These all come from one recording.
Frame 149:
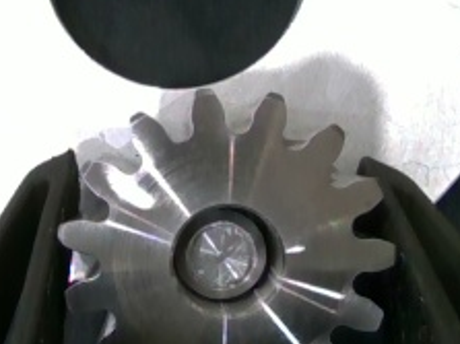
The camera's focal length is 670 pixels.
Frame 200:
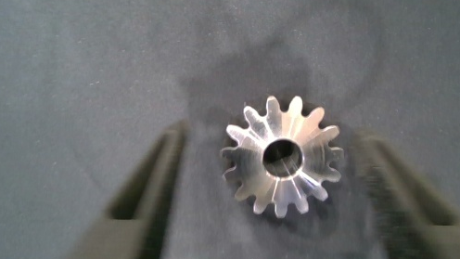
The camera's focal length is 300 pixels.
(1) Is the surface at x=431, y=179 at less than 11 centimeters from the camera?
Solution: nope
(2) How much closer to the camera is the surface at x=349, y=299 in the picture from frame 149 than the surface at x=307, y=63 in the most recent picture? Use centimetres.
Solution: 4.4 centimeters
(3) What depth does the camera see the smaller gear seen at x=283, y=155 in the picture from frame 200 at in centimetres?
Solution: 12.8 centimeters
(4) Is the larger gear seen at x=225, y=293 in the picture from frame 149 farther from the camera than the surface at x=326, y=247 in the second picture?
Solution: nope
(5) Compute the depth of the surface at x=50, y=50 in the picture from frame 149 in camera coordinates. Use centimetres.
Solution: 13.0 centimeters
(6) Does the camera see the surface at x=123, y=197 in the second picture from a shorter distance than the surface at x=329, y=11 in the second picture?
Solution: yep
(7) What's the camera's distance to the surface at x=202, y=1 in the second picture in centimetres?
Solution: 14.0 centimeters
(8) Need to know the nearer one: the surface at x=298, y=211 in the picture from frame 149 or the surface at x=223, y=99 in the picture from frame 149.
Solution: the surface at x=298, y=211 in the picture from frame 149
